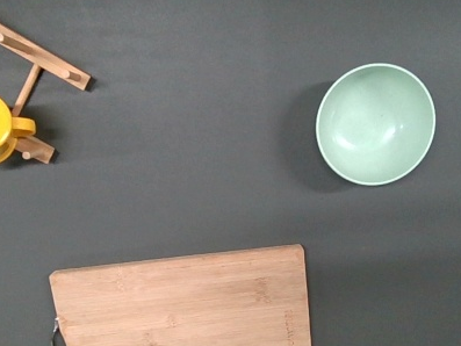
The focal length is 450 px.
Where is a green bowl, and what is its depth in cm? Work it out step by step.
Pixel: (376, 114)
Edges: (375, 64), (375, 185)
Apparent span = 185 − 64 = 121 px
True span ≈ 13.8 cm
Depth = focal length × true span / apparent span = 450 × 13.8 / 121 = 51.3 cm
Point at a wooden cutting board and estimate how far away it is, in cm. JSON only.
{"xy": [188, 338], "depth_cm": 59.9}
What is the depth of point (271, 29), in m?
0.531
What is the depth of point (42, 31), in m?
0.531
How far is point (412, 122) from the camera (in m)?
0.526
